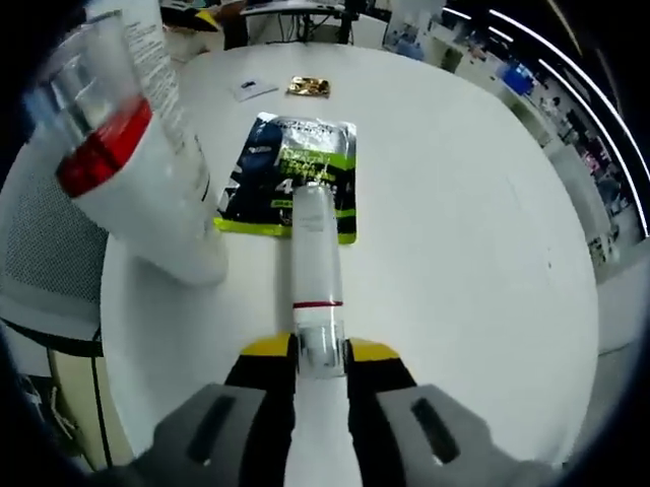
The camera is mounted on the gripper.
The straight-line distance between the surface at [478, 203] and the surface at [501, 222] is 0.045 m.
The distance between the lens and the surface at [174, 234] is 0.081 m.
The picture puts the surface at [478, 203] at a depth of 0.207 m.
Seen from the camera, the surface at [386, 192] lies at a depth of 0.191 m.
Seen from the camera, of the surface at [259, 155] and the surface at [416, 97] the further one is the surface at [416, 97].
